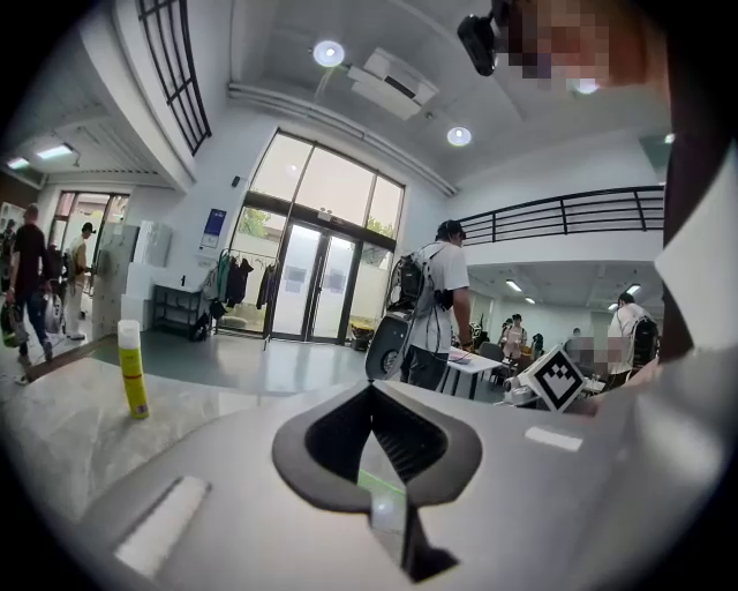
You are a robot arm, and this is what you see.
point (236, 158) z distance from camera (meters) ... 2.224
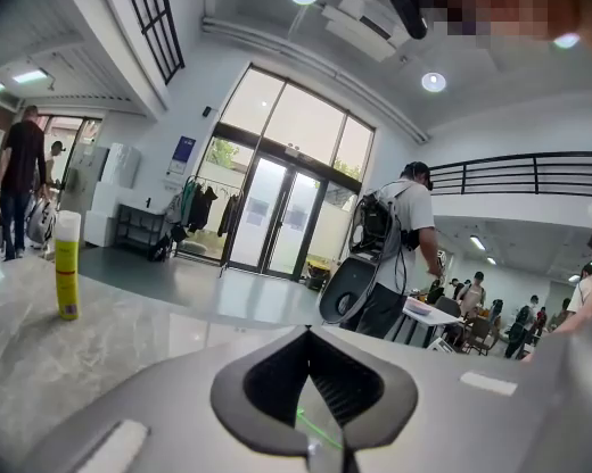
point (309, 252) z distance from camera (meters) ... 3.782
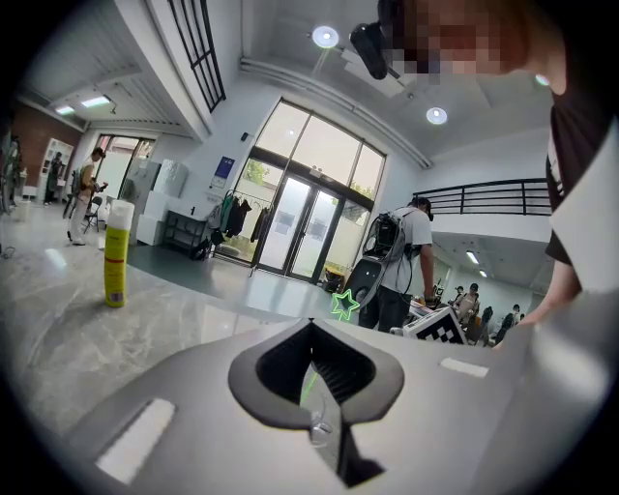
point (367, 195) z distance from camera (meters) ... 3.811
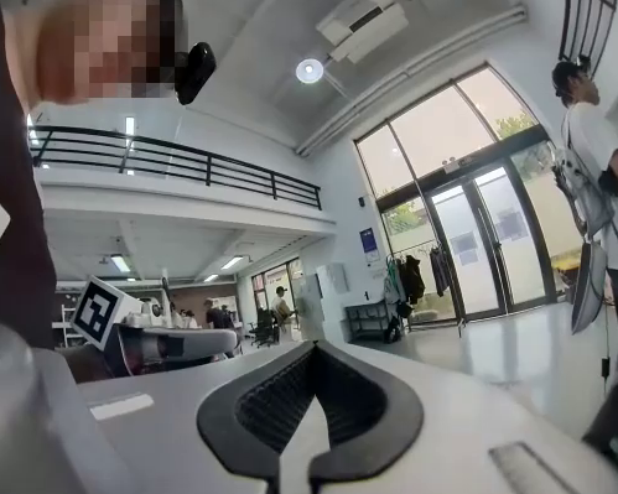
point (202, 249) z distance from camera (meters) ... 3.987
